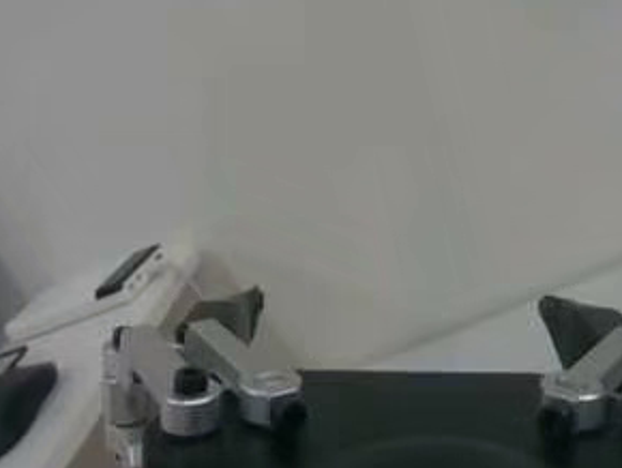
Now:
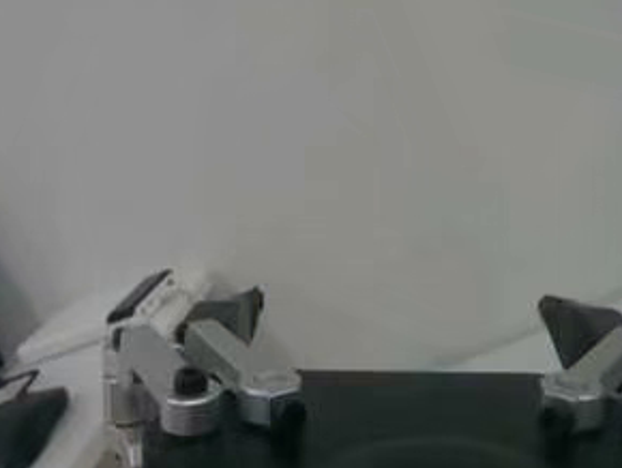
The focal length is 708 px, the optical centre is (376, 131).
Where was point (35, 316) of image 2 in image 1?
[22, 294]
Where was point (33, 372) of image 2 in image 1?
[21, 348]
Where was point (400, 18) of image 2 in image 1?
out of view
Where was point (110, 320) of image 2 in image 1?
[98, 296]
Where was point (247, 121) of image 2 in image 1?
[235, 94]
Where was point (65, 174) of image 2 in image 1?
[50, 151]
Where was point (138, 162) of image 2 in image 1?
[124, 137]
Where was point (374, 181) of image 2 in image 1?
[363, 153]
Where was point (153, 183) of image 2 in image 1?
[140, 158]
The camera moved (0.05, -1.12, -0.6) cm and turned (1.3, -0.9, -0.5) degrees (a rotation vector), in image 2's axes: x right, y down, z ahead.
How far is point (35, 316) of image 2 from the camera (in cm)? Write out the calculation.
In image 1: (22, 294)
Lens distortion: small
Without the rotation = (22, 294) rotated by (-1.3, 0.9, 0.5) degrees = (32, 307)
Parallax in y = 307 - 316 = -9 px, too small to triangulate
Estimated depth ~ 80.4 cm
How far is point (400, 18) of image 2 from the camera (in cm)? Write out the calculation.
In image 1: out of view, so can't triangulate
Estimated depth ~ 67.2 cm
